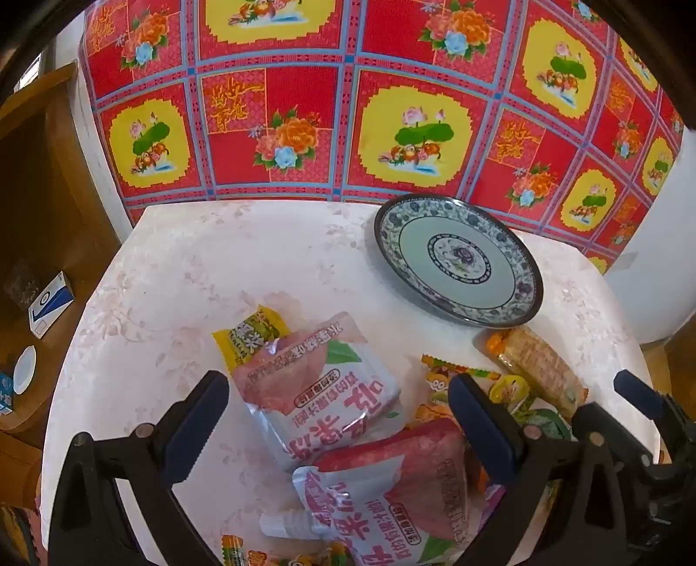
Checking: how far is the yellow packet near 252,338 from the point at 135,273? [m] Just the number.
0.148
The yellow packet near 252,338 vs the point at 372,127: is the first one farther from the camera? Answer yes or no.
No
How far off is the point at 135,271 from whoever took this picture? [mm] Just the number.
194
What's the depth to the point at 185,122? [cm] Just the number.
19.7
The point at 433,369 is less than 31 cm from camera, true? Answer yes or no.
Yes
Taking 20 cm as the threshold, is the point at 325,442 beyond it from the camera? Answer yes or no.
No
